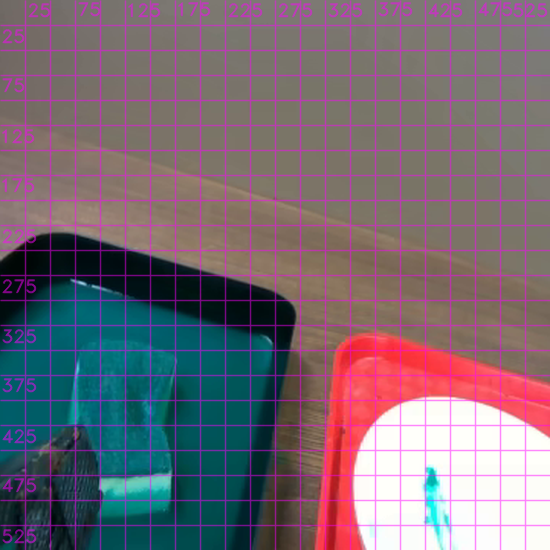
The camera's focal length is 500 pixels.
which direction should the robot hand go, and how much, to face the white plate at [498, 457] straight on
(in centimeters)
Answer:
Right 10.9 centimeters / down 19.7 centimeters
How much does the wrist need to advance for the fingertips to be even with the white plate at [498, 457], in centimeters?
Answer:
18.8 centimeters
